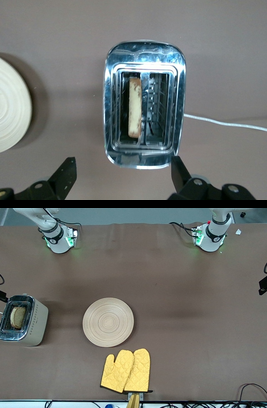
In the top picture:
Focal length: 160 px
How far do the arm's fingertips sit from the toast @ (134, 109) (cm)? ~11.1 cm
